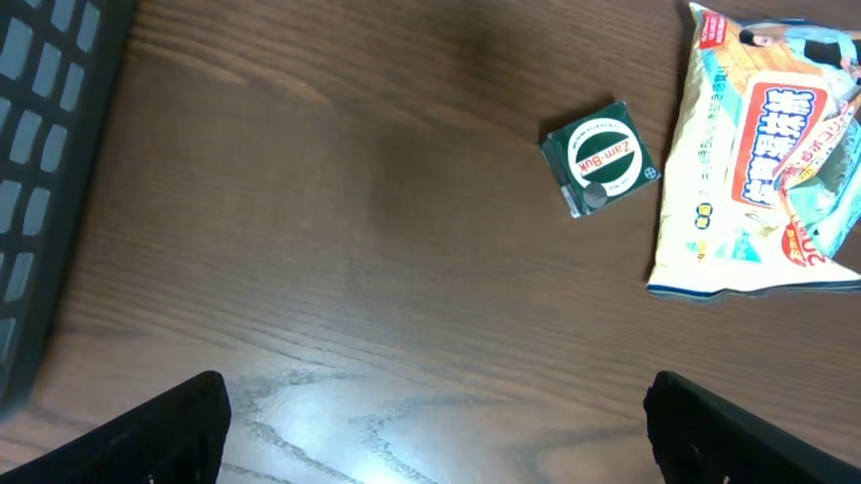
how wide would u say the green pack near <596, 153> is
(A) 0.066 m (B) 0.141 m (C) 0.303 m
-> (A)
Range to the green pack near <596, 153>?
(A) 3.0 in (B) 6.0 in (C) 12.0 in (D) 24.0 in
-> (C)
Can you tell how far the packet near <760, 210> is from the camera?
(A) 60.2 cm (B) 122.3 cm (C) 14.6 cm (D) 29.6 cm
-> (D)
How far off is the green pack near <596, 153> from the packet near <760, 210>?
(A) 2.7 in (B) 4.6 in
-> (B)
